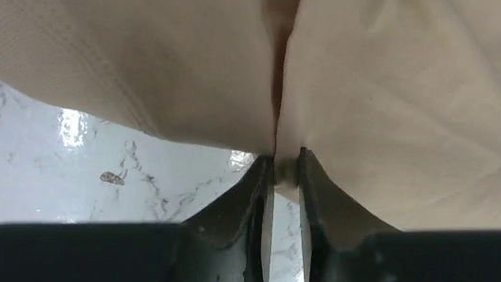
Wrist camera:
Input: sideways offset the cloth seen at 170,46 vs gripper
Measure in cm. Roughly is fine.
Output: left: 4
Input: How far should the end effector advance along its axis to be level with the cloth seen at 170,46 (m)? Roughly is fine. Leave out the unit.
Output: 0.02
